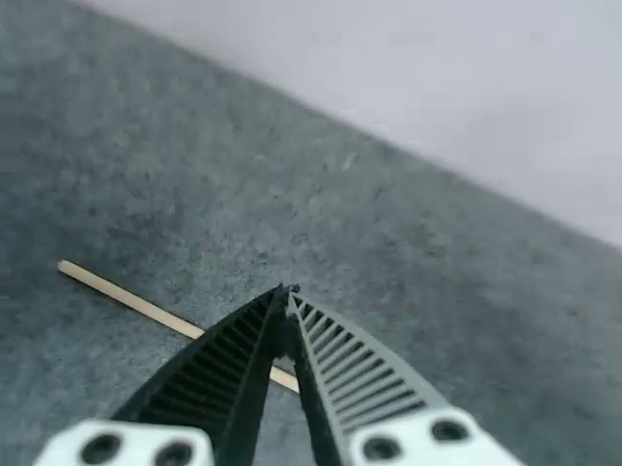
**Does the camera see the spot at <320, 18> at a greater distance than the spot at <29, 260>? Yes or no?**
yes

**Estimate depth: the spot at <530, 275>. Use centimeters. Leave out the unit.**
26.8

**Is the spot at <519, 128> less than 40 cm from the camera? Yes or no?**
yes

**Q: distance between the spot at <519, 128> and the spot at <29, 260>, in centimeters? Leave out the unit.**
28.9

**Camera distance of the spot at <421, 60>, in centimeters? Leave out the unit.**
27.5

